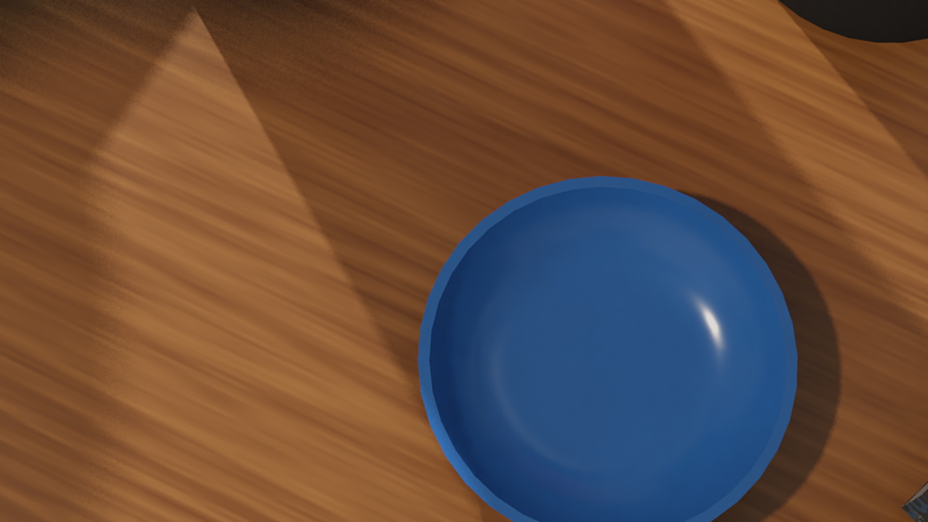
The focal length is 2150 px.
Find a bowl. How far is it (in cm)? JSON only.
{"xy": [607, 357], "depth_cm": 58.0}
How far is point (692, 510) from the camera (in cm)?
55.7
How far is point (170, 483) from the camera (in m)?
0.572
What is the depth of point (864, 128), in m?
0.603
